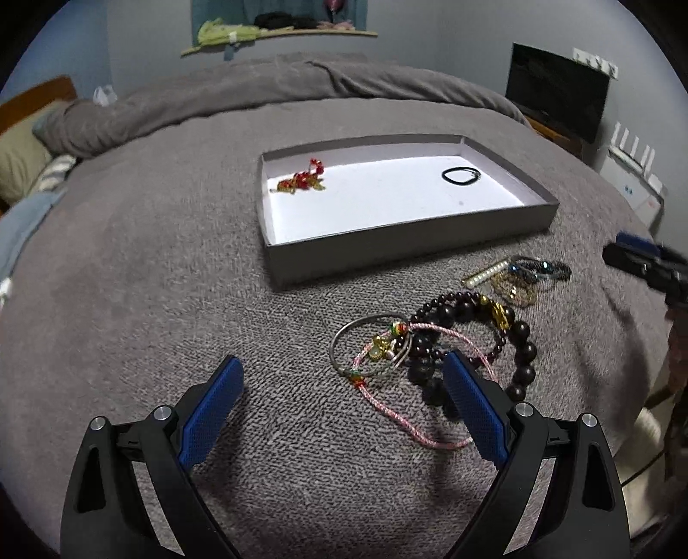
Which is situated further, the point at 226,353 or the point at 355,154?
the point at 355,154

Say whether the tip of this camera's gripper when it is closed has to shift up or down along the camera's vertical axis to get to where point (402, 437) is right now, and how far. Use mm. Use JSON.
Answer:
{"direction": "down", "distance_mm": 42}

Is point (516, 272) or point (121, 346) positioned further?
point (516, 272)

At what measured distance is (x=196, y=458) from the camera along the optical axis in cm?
5.8

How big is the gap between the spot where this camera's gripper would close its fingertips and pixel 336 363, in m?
0.012

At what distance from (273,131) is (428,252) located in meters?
0.397

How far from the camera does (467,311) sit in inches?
6.00

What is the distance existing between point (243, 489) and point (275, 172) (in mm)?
309

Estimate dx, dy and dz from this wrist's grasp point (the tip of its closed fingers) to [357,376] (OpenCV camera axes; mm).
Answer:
(7, 13, 0)

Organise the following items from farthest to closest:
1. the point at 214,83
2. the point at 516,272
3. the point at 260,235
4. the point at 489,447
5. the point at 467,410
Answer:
the point at 214,83 > the point at 260,235 > the point at 516,272 > the point at 467,410 > the point at 489,447

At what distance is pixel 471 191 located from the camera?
268 millimetres

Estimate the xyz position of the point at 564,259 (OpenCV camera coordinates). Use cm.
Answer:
(21.8, -2.4, 19.5)

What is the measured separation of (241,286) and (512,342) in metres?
0.190

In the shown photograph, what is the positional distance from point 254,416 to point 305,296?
8.3cm

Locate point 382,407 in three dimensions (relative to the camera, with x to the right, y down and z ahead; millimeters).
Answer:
(19, 62, 121)

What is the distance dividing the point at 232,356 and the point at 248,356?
0.097 feet

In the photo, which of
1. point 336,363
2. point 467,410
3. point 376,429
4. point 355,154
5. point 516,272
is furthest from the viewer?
point 355,154

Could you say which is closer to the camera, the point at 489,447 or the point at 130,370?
the point at 489,447

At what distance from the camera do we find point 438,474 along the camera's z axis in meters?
0.101

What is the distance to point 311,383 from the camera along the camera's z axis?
13.0 centimetres

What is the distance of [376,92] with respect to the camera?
625 mm

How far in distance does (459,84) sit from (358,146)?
0.717 m

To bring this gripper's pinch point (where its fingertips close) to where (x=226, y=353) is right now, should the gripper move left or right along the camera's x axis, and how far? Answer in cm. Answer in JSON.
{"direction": "left", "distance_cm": 6.9}

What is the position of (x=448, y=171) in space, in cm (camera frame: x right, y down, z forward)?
(13.3, -14.3, 29.8)

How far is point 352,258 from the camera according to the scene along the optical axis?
6.84 inches

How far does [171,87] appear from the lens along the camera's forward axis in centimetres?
63.5

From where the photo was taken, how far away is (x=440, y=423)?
118mm
